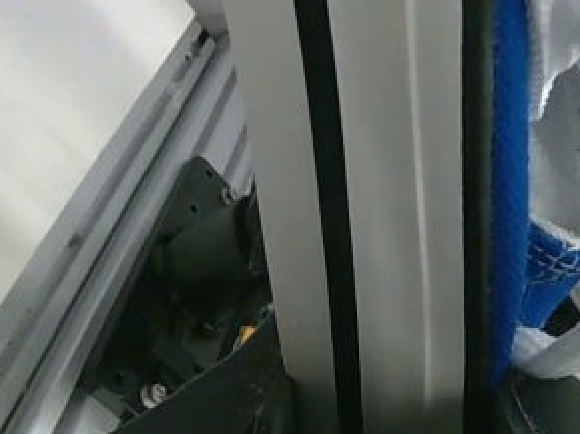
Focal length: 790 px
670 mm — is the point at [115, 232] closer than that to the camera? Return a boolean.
True
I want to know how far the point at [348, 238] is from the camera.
Roughly 94 mm from the viewpoint.
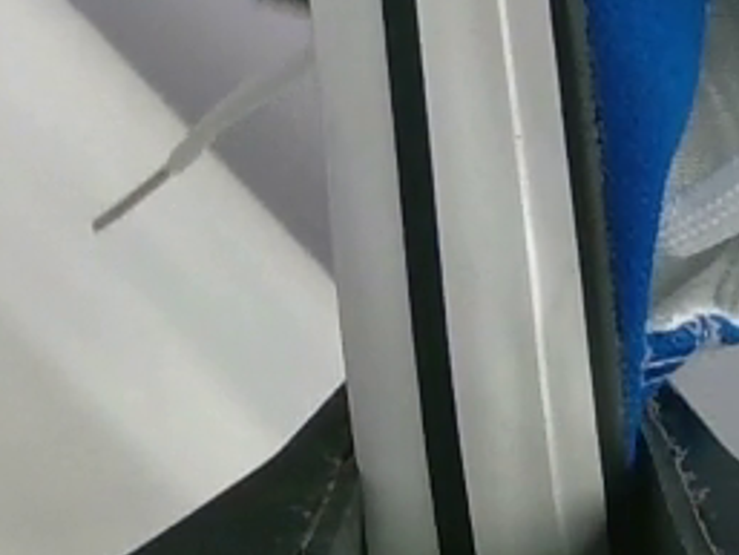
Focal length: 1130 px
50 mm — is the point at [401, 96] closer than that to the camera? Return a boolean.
False
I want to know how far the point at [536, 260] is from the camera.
Roughly 100 mm from the viewpoint.
